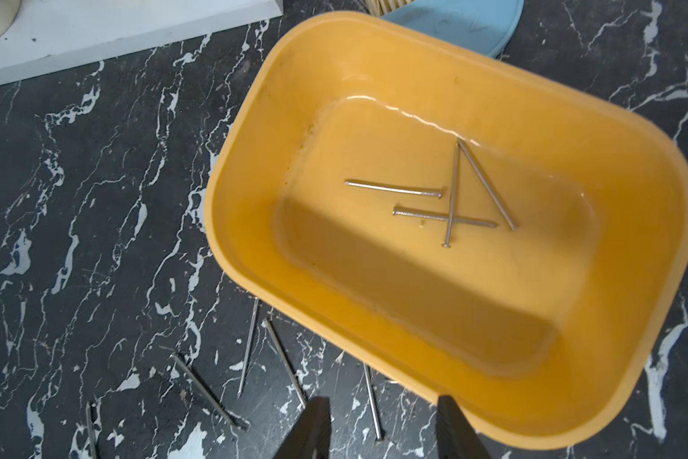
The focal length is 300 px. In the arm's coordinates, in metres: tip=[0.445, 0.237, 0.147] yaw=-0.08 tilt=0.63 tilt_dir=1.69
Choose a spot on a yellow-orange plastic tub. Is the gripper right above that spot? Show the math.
Yellow-orange plastic tub: at (519, 320)
Spot straight below the gripper: (401, 361)
Offset right in the image ≈ 0.075 m
Offset up in the image ≈ 0.016 m
Image right, in the arm's axes = (cos(yaw), sin(yaw)) = (cos(-0.08), sin(-0.08)) = (0.997, -0.080)
Image up, in the arm's axes = (-sin(yaw), cos(yaw)) = (0.080, 0.997)
Move = offset right * image right + offset up * image up = 0.075 * (0.997, -0.080) + 0.016 * (0.080, 0.997) = (0.076, 0.010) m
Target = tip + move = (0.445, 0.237) + (0.076, 0.010) = (0.521, 0.247) m
Distance to move = sqrt(0.076^2 + 0.010^2) = 0.077 m
Lined up (within 0.02 m)? 0.077 >= 0.02, so no
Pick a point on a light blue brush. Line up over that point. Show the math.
Light blue brush: at (459, 4)
Spot straight below the gripper: (401, 361)
Offset right in the image ≈ 0.041 m
Offset up in the image ≈ 0.240 m
Image right, in the arm's axes = (cos(yaw), sin(yaw)) = (cos(-0.08), sin(-0.08)) = (0.997, -0.080)
Image up, in the arm's axes = (-sin(yaw), cos(yaw)) = (0.080, 0.997)
Move = offset right * image right + offset up * image up = 0.041 * (0.997, -0.080) + 0.240 * (0.080, 0.997) = (0.060, 0.236) m
Target = tip + move = (0.445, 0.237) + (0.060, 0.236) = (0.505, 0.473) m
Distance to move = sqrt(0.060^2 + 0.236^2) = 0.244 m
Lined up already (within 0.02 m)? 0.244 >= 0.02, so no
